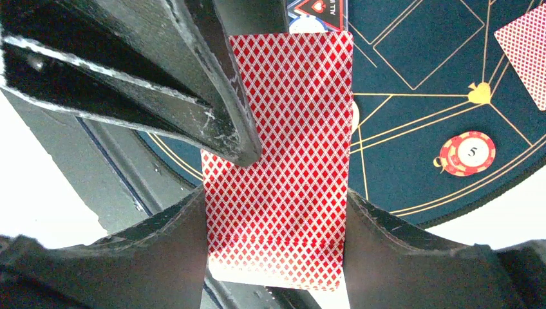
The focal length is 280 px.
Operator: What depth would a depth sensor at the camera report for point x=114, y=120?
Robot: Roughly 89 millimeters.
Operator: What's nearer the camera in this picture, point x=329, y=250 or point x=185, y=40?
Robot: Point x=185, y=40.
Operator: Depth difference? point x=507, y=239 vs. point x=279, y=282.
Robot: Roughly 150 millimeters.
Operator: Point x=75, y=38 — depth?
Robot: Roughly 67 millimeters.
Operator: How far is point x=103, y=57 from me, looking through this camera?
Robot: Roughly 70 millimeters.
